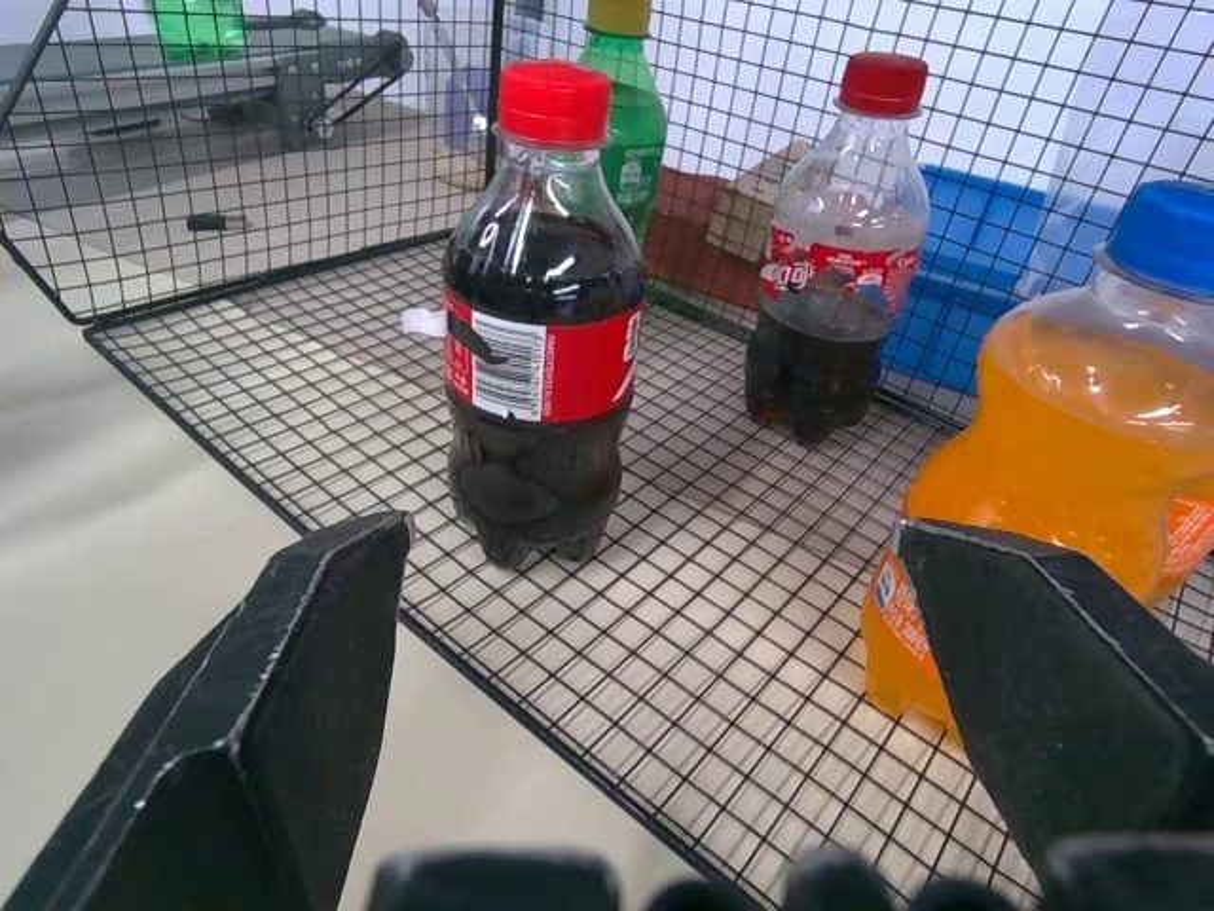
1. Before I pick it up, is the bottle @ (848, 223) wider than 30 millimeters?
Yes.
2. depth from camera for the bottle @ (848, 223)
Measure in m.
About 0.291 meters.
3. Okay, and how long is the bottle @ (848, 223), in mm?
About 159 millimeters.
